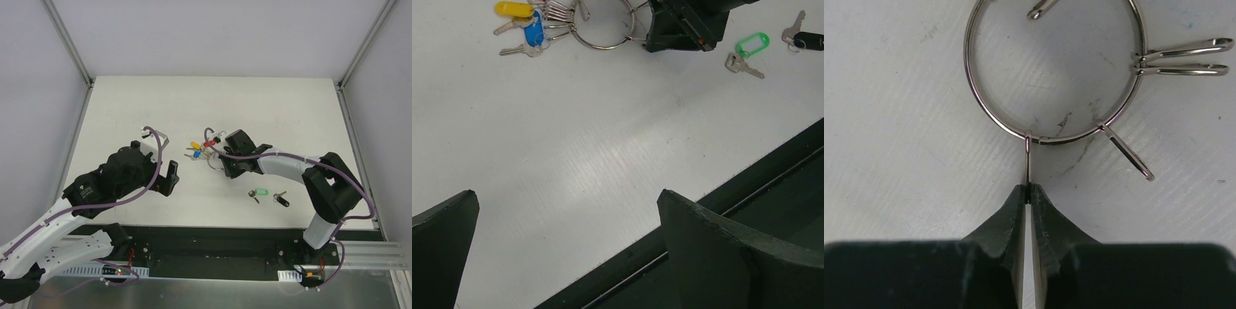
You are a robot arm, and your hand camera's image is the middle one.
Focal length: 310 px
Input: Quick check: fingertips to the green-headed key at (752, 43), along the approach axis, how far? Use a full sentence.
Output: The fingertips would come level with the green-headed key at (752, 43) after a forward move of 289 mm.
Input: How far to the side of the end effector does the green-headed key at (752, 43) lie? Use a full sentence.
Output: Seen from the wrist camera, the green-headed key at (752, 43) is offset from the fingertips by 235 mm to the right.
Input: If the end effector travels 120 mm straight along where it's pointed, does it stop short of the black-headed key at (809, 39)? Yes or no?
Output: yes
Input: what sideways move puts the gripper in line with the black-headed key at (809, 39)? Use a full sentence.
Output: To be in line with the black-headed key at (809, 39), the fingertips should slide 312 mm to the right.
